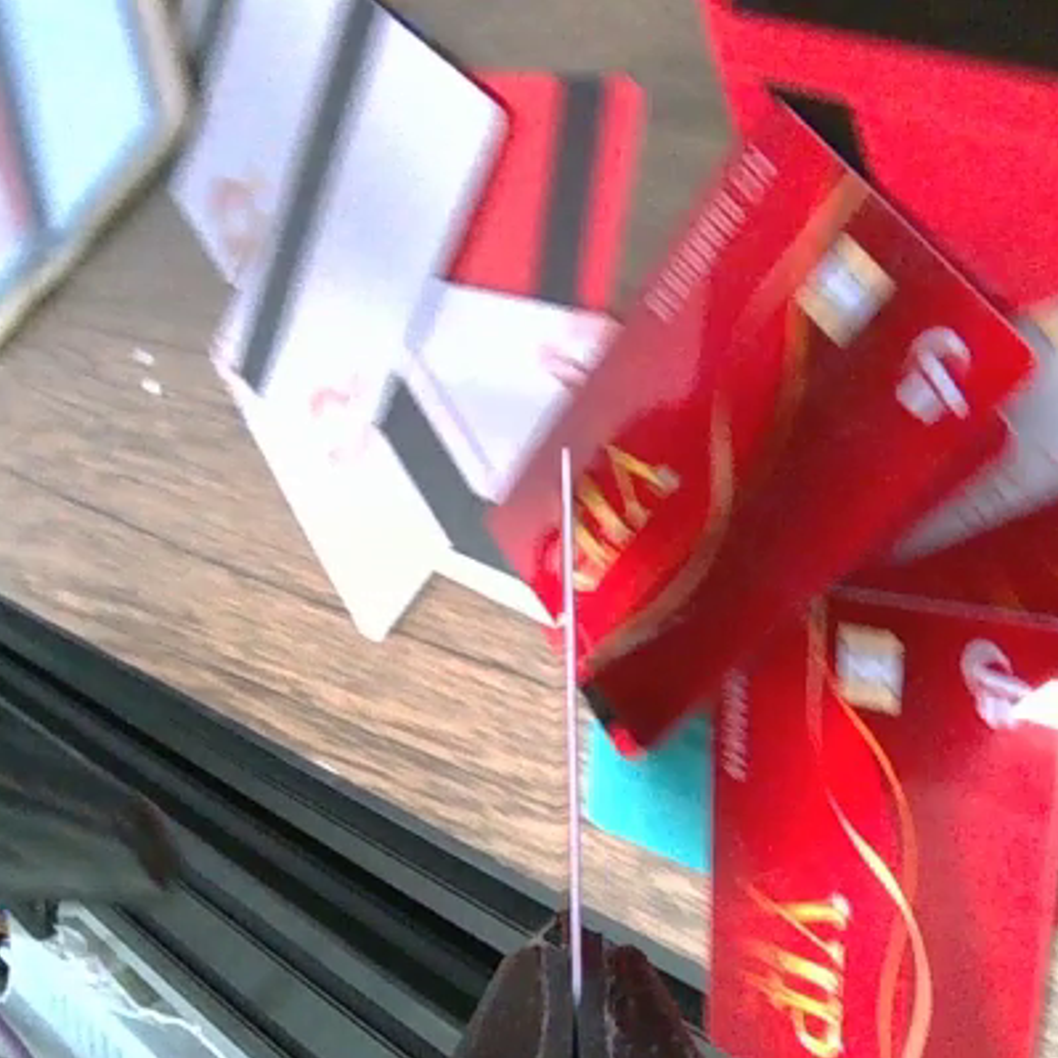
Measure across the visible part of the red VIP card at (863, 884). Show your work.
Actual span ≈ 5.3 cm
Edge pixels: (714, 869), (1054, 904)
Span in the image = √((1054 − 714)² + (904 − 869)²) = 342 px
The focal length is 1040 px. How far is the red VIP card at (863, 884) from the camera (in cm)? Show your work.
Distance from the camera = focal length × actual span ÷ span in the image = 1040 × 5.3 ÷ 342 = 16.1 cm
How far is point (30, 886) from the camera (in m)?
0.116
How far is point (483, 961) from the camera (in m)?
0.220
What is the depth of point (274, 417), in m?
0.235
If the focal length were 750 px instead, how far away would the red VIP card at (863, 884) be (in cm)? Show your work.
Distance from the camera = focal length × actual span ÷ span in the image = 750 × 5.3 ÷ 342 = 11.6 cm
